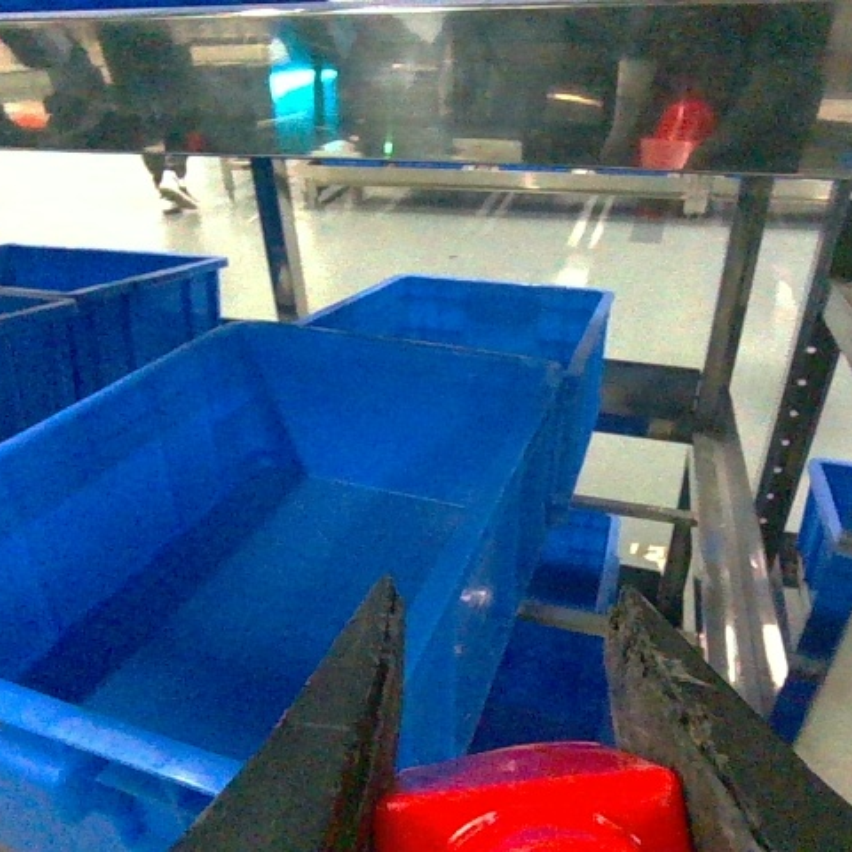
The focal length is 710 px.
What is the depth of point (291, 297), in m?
1.11
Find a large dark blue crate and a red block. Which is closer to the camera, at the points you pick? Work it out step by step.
Large dark blue crate: at (128, 515), depth ≈ 55.9 cm
Red block: at (535, 808), depth ≈ 7.0 cm
Compare the depths: 7.0 < 55.9
Answer: red block
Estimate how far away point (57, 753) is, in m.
0.26
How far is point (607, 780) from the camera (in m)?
0.07
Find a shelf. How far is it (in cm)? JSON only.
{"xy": [730, 302], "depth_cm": 89.4}
